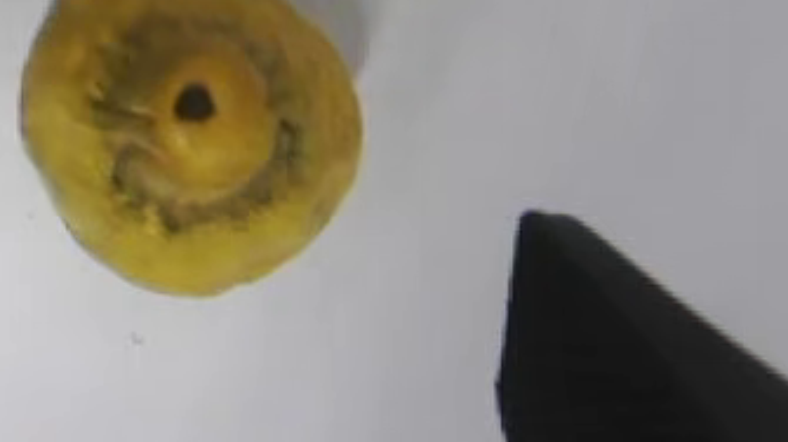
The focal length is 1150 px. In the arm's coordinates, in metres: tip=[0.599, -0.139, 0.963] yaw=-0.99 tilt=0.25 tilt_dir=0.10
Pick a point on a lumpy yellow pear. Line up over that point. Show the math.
Lumpy yellow pear: at (191, 125)
Where the gripper would land: (157, 127)
Offset right in the image ≈ 0.006 m
Offset up in the image ≈ 0.001 m
Image right, in the arm's axes = (cos(yaw), sin(yaw)) = (cos(-0.99), sin(-0.99)) = (0.549, -0.836)
Image up, in the arm's axes = (-sin(yaw), cos(yaw)) = (0.836, 0.549)
Move = offset right * image right + offset up * image up = 0.006 * (0.549, -0.836) + 0.001 * (0.836, 0.549) = (0.004, -0.004) m
Target = tip + move = (0.599, -0.139) + (0.004, -0.004) = (0.603, -0.143) m
Length of the move = sqrt(0.004^2 + (-0.004)^2) = 0.006 m
Already lined up (within 0.02 m)? 0.006 < 0.02, so yes
